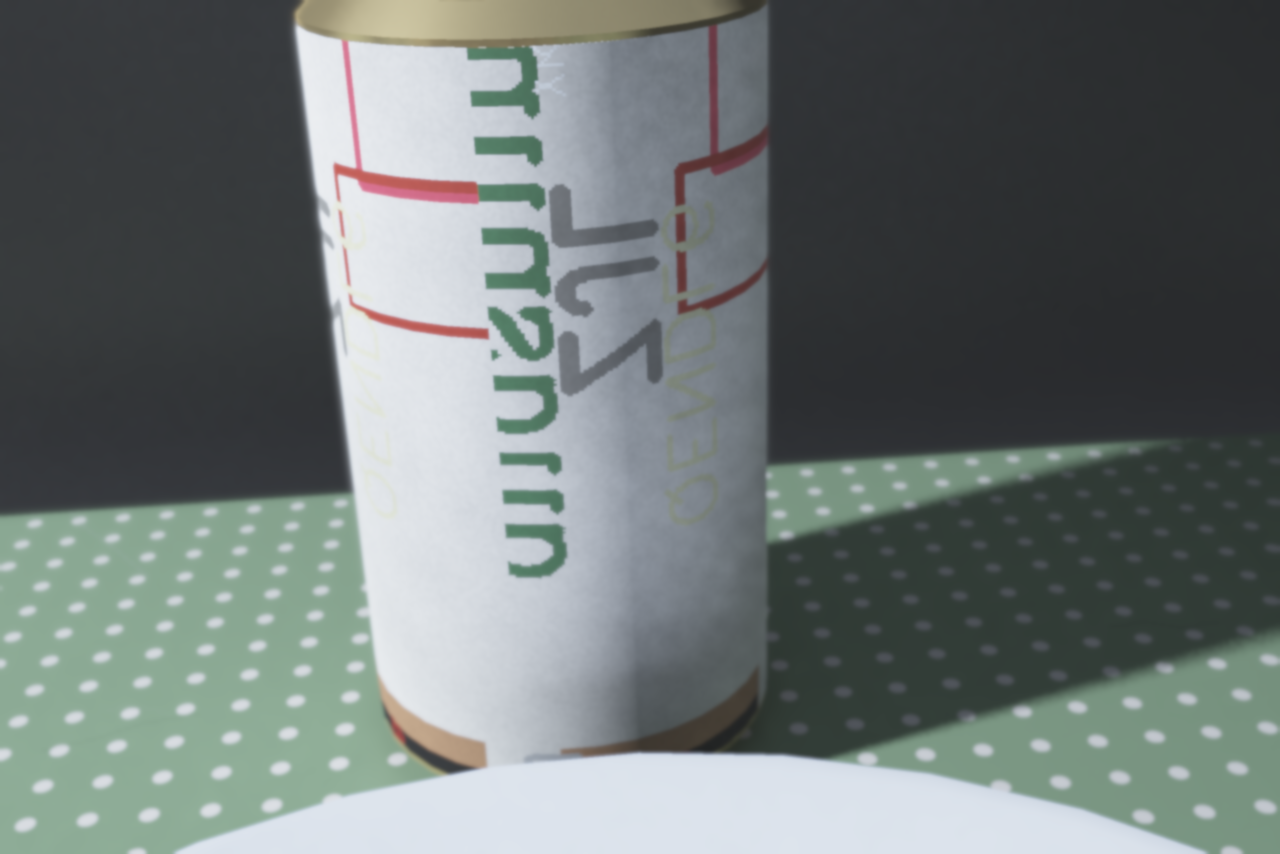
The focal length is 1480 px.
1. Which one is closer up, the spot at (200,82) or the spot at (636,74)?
The spot at (636,74).
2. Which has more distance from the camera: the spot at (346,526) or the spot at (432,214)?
The spot at (346,526).
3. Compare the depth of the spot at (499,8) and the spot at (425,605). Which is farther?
The spot at (425,605).
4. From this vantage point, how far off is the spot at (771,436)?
38.2 centimetres.
